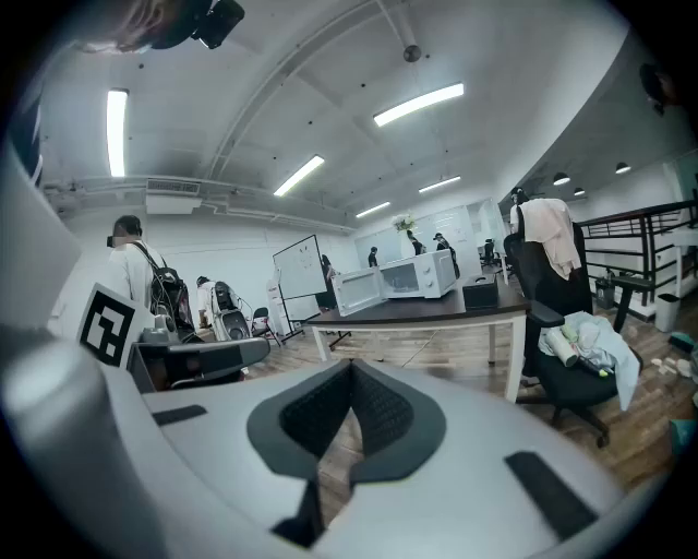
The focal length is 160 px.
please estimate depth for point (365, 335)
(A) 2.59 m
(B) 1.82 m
(A) 2.59 m
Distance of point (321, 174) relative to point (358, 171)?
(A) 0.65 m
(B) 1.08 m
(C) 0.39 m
(B) 1.08 m
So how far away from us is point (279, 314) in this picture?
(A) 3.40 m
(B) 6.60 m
(A) 3.40 m
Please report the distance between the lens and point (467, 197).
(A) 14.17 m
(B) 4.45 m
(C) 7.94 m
(B) 4.45 m
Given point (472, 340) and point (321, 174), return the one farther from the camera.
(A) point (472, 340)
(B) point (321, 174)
(B) point (321, 174)
